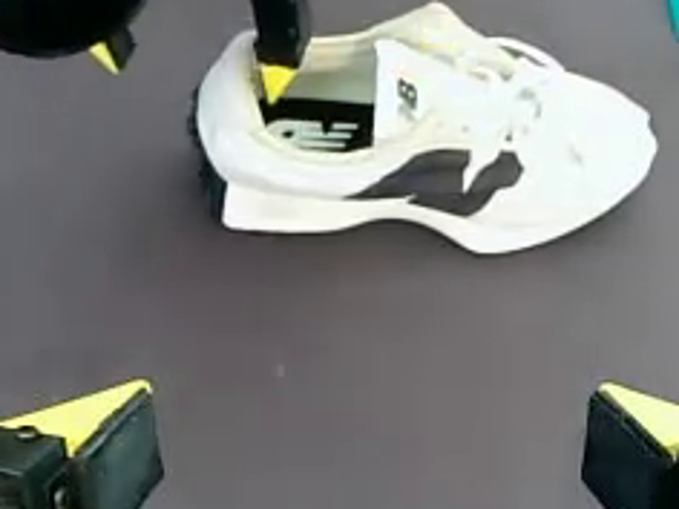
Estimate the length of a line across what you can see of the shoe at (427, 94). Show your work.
Actual span ≈ 12.5 cm
Edge pixels: (415, 221), (437, 4)
Apparent span = √((437 - 415)² + (221 - 4)²) = 218 px
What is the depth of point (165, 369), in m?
0.32
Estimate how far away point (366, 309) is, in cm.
35.2
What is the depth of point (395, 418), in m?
0.33
